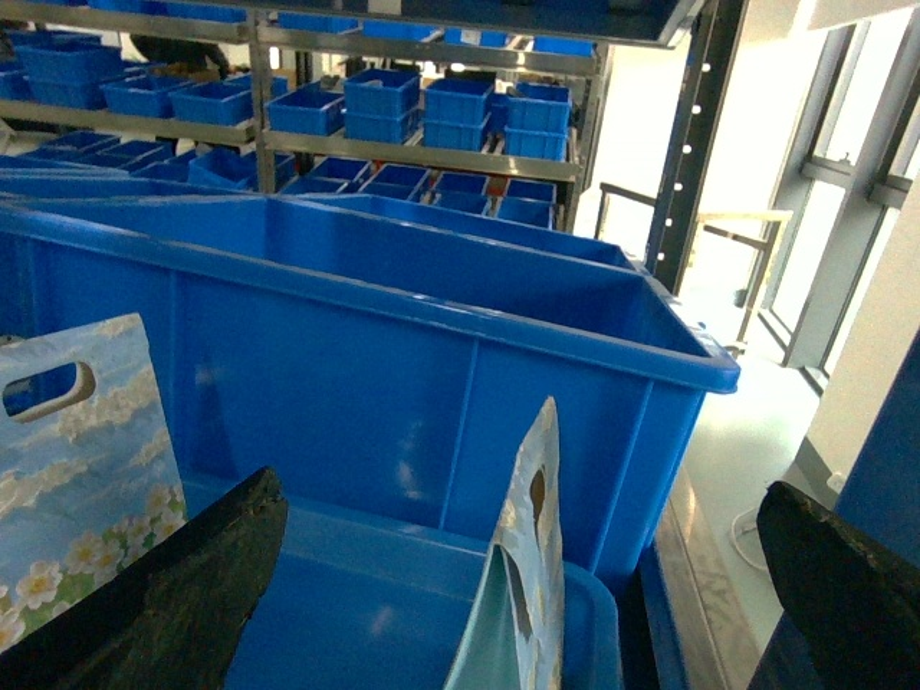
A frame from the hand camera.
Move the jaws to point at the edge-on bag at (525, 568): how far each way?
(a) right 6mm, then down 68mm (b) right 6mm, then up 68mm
a

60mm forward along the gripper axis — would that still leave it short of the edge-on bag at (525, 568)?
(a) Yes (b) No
b

